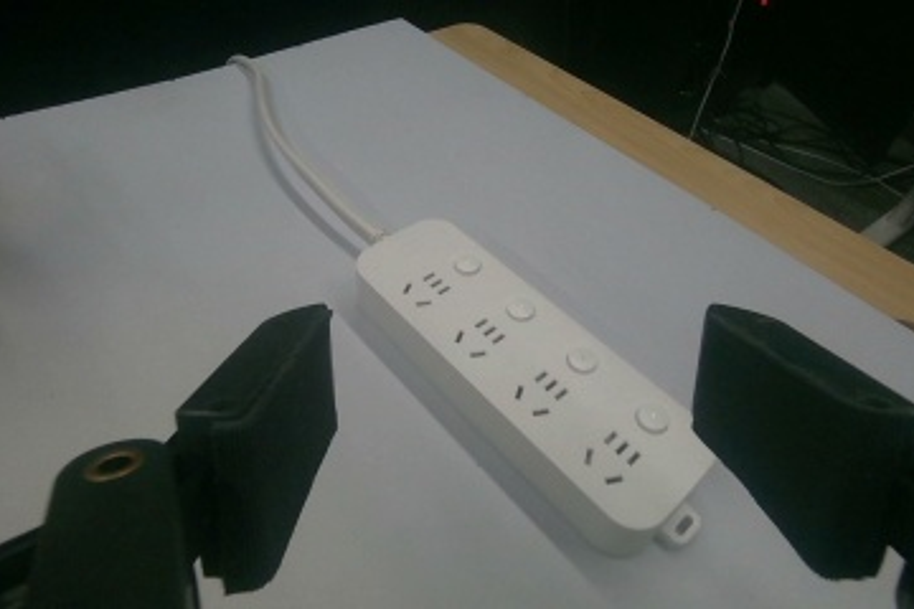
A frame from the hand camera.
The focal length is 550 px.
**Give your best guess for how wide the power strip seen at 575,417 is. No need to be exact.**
roughly 0.07 m

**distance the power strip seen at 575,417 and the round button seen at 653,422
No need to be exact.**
roughly 0.03 m

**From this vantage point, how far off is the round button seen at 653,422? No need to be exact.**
roughly 0.24 m

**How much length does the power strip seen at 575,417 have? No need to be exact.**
roughly 0.21 m

